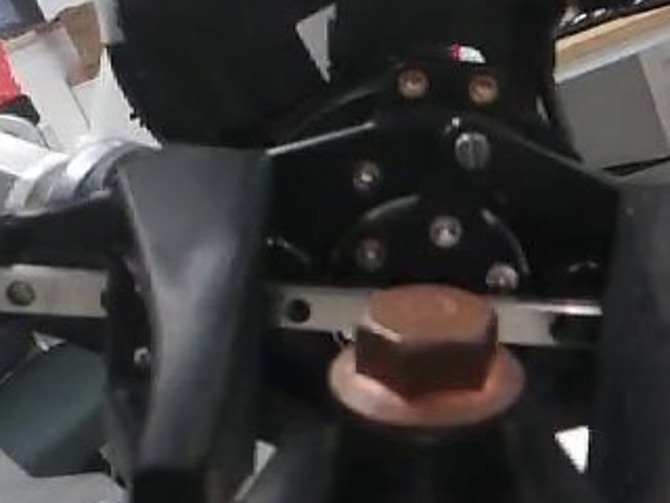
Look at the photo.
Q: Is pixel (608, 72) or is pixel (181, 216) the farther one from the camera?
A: Pixel (608, 72).
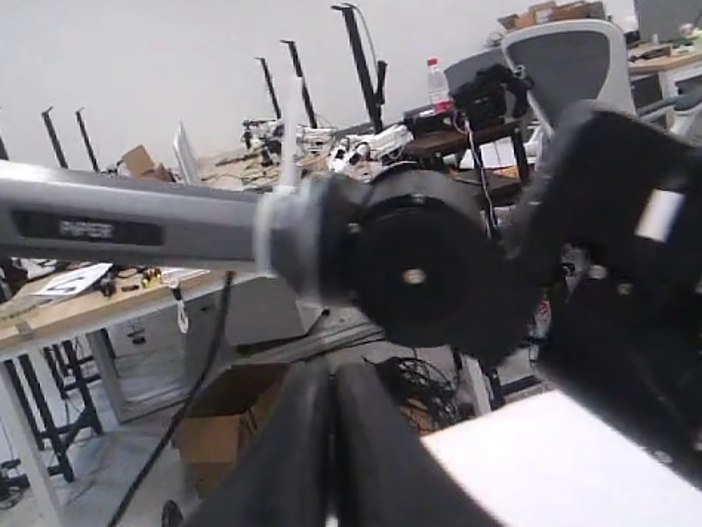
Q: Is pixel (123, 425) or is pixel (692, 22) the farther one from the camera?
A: Pixel (692, 22).
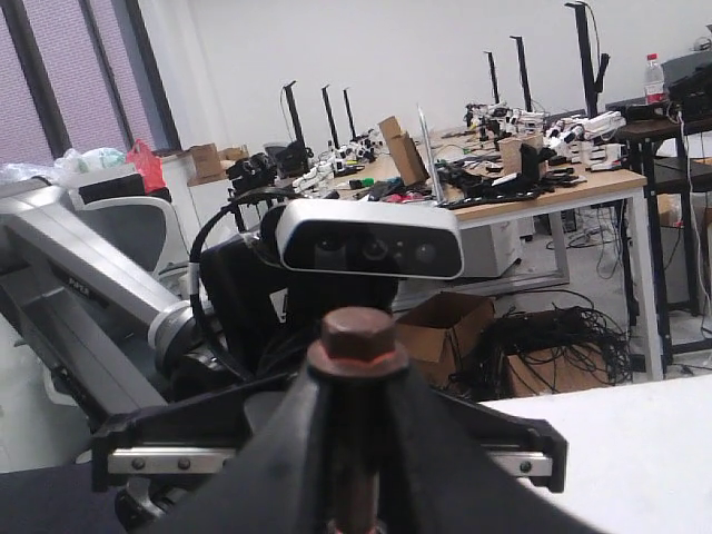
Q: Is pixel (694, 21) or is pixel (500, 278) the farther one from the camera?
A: Pixel (694, 21).
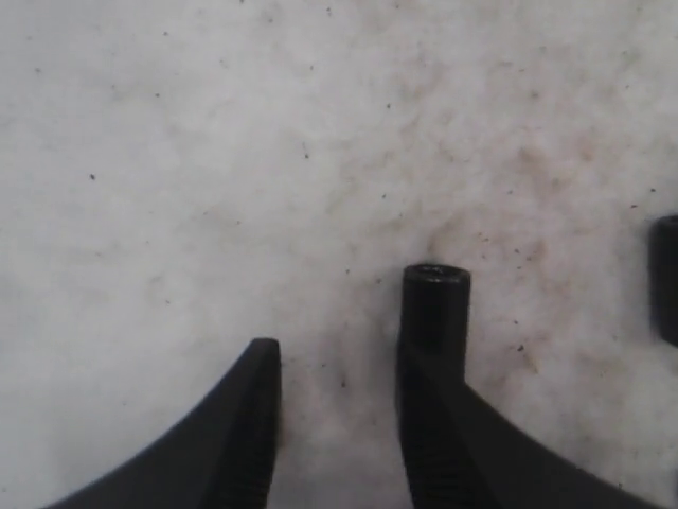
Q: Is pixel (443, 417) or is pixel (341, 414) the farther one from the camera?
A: Pixel (341, 414).
